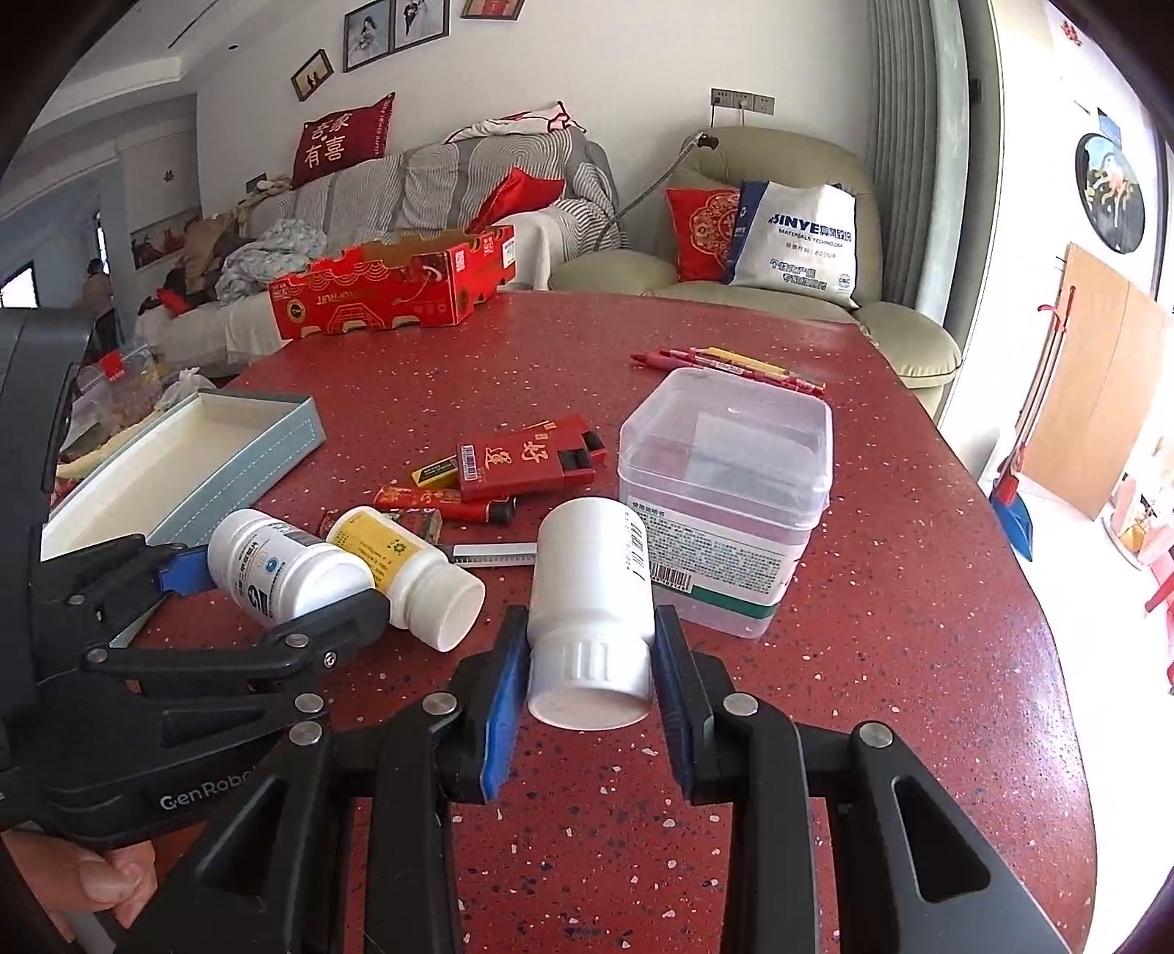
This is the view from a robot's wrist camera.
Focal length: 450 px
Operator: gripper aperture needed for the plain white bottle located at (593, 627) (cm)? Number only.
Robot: 3.0
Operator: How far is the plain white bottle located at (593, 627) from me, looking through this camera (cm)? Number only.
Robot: 9.8
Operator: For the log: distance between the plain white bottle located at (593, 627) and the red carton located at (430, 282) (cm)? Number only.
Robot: 47.2
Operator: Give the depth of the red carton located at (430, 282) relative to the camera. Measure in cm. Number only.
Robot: 43.9
